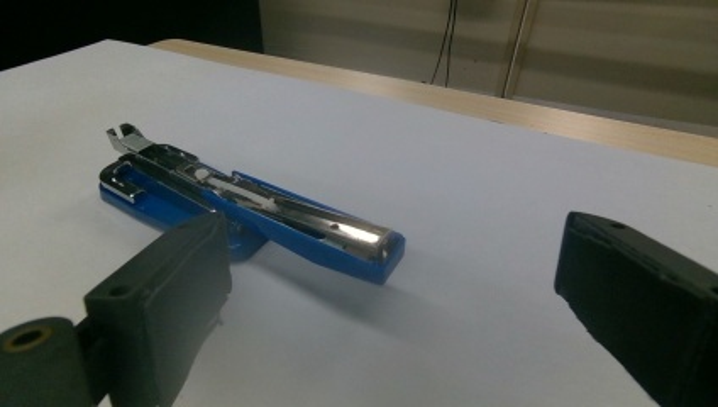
(1) Looking at this photo, is the stapler at [256, 207] or pixel [629, 311] farther from where the picture was taken?
Solution: Probably the stapler at [256, 207].
(2) Farther one, pixel [710, 189] or pixel [87, 272]?
Solution: Pixel [710, 189] is farther.
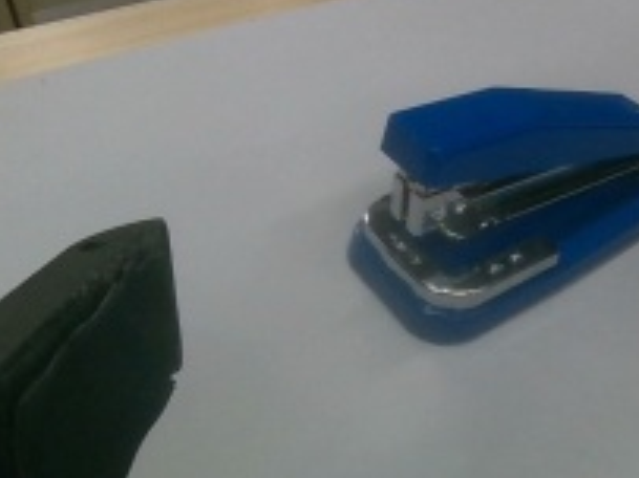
(3) Looking at this photo, is pixel [136, 338] or pixel [492, 325] farther from where the picture was taken?
Solution: Probably pixel [492, 325].
(4) Farther one, the stapler at [530, 205] or pixel [234, 174]?
Solution: Pixel [234, 174] is farther.
